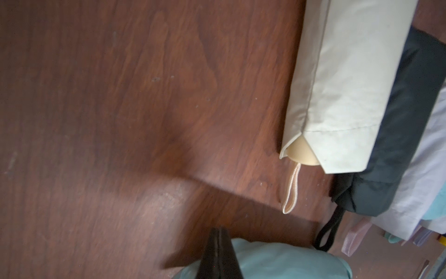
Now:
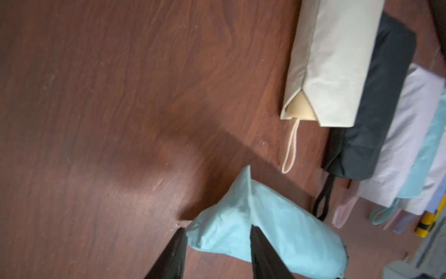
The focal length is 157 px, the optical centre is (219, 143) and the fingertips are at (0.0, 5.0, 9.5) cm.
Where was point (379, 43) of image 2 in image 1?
[404, 65]
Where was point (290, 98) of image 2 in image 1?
[289, 142]
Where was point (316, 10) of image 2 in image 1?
[319, 43]
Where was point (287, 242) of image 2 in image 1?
out of view
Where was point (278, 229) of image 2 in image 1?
out of view
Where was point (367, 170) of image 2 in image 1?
[383, 205]
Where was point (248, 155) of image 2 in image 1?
[244, 199]
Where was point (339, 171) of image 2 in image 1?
[349, 205]
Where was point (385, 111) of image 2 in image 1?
[408, 143]
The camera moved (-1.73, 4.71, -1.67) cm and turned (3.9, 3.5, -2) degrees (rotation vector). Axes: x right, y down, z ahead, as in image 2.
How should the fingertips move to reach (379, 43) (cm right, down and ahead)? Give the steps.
Same point in image 1: (404, 65)
Lens distortion: small
Without the rotation = (404, 65) rotated by (-3.9, -3.5, 2) degrees = (380, 88)
Disparity in y = 88 − 43 = 45 px
Pixels from centre = 88 − 143 = -55 px
Depth = (focal length × move down − pixels from centre × move ahead) / disparity = (157 × 4.71 − (-55) × (-1.67)) / 45 = (739.47 − 91.85) / 45 = 647.62 / 45 = 14.4 cm
Right of the camera ≈ 14.7 cm
Down from the camera ≈ -8.6 cm
Offset = (right, down, depth) − fingertips = (14.7, -8.6, 14.4) − (0.0, 5.0, 9.5) = (14.7, -13.6, 4.9) cm
Between the fingers? no
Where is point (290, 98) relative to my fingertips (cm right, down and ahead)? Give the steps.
Same point in image 1: (289, 142)
Lens distortion: small
Without the rotation = (289, 142) rotated by (-3.9, -3.5, 2) degrees = (278, 155)
Disparity in y = 155 − 98 = 57 px
Pixels from centre = 155 − 143 = 12 px
Depth = (focal length × move down − pixels from centre × move ahead) / disparity = (157 × 4.71 − 12 × (-1.67)) / 57 = (739.47 − (-20.04)) / 57 = 759.51 / 57 = 13.3 cm
Right of the camera ≈ 6.0 cm
Down from the camera ≈ -3.6 cm
Offset = (right, down, depth) − fingertips = (6.0, -3.6, 13.3) − (0.0, 5.0, 9.5) = (6.0, -8.6, 3.8) cm
Between the fingers? no
